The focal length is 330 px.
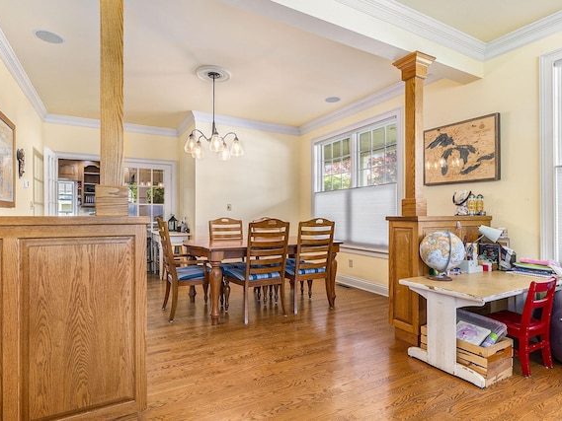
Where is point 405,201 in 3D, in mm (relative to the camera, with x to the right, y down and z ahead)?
(1062, -76, 2860)

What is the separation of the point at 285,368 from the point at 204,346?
28.6 inches

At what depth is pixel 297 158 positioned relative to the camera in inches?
240

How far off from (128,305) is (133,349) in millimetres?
209

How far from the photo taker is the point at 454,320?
219 cm

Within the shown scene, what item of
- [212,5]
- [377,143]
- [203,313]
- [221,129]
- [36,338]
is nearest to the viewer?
[36,338]

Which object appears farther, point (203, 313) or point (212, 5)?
point (203, 313)

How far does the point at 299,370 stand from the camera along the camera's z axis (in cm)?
225

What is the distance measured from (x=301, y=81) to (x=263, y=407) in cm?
338

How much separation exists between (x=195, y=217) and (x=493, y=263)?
3.94 m

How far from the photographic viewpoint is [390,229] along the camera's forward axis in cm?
292

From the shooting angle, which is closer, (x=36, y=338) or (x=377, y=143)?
(x=36, y=338)

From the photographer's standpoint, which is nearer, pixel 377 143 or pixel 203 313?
pixel 203 313

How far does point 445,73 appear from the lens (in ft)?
10.4

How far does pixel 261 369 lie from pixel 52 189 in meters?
4.80

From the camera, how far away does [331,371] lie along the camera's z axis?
7.34 ft

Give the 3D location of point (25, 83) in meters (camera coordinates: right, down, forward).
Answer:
(-2.92, -1.46, 3.79)

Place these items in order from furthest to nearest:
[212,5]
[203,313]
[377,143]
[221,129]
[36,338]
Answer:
[221,129], [377,143], [203,313], [212,5], [36,338]

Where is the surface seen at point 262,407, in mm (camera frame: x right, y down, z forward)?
(-103, 1078, 1823)

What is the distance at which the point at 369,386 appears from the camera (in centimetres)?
204

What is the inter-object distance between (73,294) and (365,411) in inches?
61.6

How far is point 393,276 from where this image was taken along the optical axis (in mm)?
2883

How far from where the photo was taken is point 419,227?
263cm
